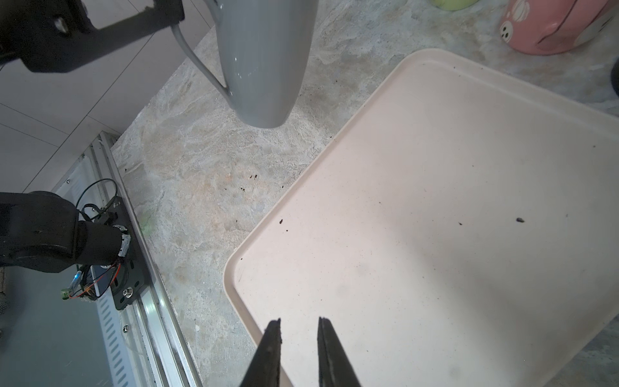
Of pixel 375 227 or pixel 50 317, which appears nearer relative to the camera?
pixel 375 227

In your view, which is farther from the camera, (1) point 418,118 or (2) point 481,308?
(1) point 418,118

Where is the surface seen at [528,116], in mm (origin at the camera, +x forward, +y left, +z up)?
(216, -229, 86)

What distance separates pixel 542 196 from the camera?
7.73 inches

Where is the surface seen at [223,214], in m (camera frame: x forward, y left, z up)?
(0.329, 0.114, -0.009)

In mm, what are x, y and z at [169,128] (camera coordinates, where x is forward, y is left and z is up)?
(435, 259, 151)

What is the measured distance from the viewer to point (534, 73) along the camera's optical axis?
8.91 inches

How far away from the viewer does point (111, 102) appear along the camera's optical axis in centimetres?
50.3

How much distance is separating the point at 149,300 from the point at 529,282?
1.509 feet

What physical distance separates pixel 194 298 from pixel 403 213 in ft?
0.967

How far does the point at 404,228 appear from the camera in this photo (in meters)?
0.231

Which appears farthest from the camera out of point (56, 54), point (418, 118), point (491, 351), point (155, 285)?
point (155, 285)

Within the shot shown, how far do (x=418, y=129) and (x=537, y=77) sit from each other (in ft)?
0.387

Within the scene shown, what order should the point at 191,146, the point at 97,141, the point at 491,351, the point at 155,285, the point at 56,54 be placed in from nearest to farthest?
the point at 56,54
the point at 491,351
the point at 155,285
the point at 191,146
the point at 97,141

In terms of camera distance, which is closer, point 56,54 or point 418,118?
point 56,54

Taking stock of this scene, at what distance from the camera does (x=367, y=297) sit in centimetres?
22.7

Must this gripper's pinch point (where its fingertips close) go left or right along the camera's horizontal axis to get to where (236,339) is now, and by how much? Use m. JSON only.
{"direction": "left", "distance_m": 0.075}

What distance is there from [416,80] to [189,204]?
36.7 cm

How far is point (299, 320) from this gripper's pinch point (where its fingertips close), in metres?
0.166

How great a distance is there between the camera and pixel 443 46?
270 millimetres

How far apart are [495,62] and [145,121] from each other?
600 mm

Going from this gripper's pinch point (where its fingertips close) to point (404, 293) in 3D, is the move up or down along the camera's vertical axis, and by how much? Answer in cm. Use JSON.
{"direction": "down", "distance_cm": 2.9}

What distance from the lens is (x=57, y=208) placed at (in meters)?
0.293

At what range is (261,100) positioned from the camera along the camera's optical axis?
0.631 ft

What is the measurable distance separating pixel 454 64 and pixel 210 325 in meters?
0.427

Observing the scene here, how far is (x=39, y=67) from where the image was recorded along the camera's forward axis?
0.118m

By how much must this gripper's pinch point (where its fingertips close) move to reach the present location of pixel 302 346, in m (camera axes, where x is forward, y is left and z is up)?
(0.143, -0.006, -0.091)
